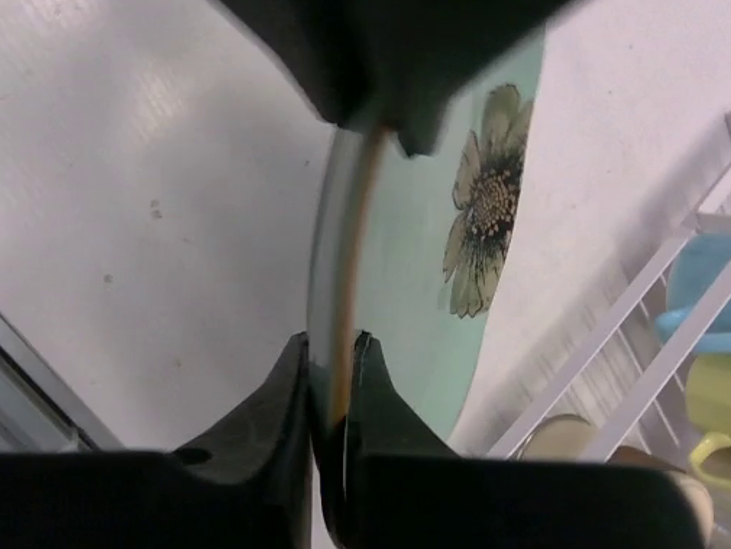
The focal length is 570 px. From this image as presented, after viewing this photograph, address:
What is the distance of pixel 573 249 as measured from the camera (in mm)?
412

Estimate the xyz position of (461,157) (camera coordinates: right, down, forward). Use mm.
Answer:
(37, -45, 221)

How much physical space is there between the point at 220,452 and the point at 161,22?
0.835ft

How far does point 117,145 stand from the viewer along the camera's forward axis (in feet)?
0.88

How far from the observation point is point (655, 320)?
37.8 centimetres

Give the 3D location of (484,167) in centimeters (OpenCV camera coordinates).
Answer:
(4.9, -4.4, 23.6)

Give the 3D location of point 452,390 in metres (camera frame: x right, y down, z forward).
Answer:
(0.041, 0.055, 0.270)

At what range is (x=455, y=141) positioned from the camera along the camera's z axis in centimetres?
21.5

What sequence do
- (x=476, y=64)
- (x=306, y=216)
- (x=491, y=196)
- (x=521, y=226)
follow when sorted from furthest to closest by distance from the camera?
1. (x=521, y=226)
2. (x=306, y=216)
3. (x=491, y=196)
4. (x=476, y=64)

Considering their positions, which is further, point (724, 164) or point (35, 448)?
point (724, 164)

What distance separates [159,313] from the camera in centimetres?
28.5

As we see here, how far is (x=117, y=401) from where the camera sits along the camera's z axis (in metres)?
0.28

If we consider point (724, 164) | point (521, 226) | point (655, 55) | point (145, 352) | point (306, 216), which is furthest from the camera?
point (724, 164)

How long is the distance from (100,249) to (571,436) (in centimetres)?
28.3

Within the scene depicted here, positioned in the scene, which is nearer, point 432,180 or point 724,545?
point 432,180

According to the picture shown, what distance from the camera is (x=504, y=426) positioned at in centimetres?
40.1

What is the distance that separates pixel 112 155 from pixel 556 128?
284mm

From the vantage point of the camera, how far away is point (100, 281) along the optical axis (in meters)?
0.27

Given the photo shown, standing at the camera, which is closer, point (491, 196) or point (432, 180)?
point (432, 180)

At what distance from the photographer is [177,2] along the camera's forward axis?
27.1 centimetres

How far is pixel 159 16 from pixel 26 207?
109mm

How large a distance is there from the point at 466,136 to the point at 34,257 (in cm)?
20.0

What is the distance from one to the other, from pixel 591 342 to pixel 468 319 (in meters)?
0.14
